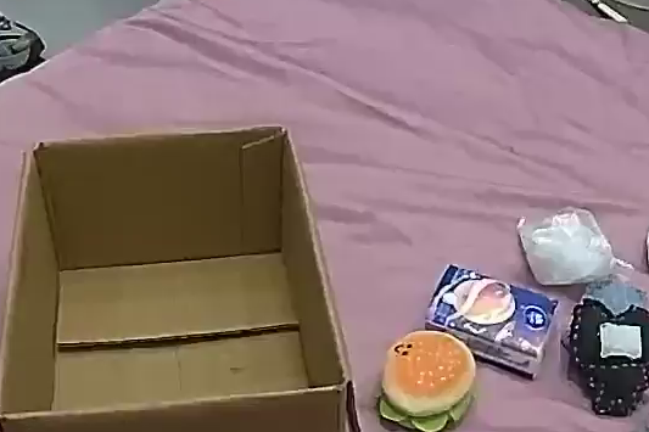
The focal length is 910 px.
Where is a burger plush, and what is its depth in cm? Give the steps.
Position in the image: (427, 381)
Opposite edges: (380, 377), (474, 390)
Apparent size = √((474 - 380)² + (390 - 377)²) = 95 px
True size ≈ 5.0 cm
Distance = focal length · true size / apparent size = 910 · 5.0 / 95 = 47.9 cm
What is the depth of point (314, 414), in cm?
38.3
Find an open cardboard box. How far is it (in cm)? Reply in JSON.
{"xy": [172, 324], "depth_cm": 52.7}
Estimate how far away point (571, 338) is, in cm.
51.0
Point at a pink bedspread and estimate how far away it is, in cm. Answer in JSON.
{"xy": [421, 105], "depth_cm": 70.8}
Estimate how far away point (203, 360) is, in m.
0.509
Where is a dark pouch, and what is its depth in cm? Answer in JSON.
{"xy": [613, 354], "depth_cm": 49.2}
